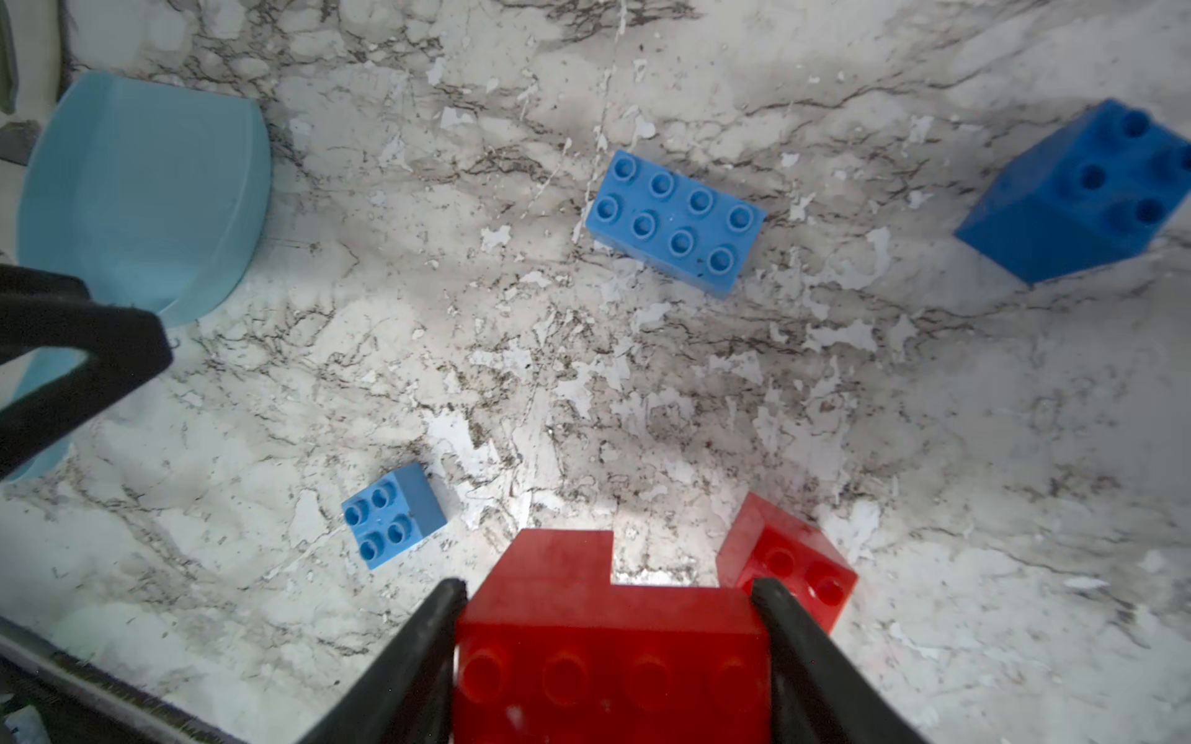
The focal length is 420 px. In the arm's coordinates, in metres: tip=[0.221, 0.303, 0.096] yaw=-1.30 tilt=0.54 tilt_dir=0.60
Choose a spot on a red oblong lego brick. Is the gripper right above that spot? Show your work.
Red oblong lego brick: pixel (606, 644)
Going straight down, the gripper lands at: (601, 608)
Error right in the picture ≈ 0.006 m
Error up in the picture ≈ 0.008 m, after correcting for the viewing angle (in raw pixels, the point is below the landing spot)
Picture right, in the arm's axes = (cos(yaw), sin(yaw)) = (cos(-1.30), sin(-1.30)) = (0.267, -0.964)
Picture up, in the arm's axes = (-sin(yaw), cos(yaw)) = (0.964, 0.267)
Move = error right · picture right + error up · picture up = 0.006 · (0.267, -0.964) + 0.008 · (0.964, 0.267) = (0.009, -0.004) m
New position = tip + move = (0.221, 0.303) + (0.009, -0.004) = (0.230, 0.299) m
Length of the move = √(0.009² + (-0.004)²) = 0.010 m
Lined up (within 0.02 m)? 0.010 < 0.02, so yes
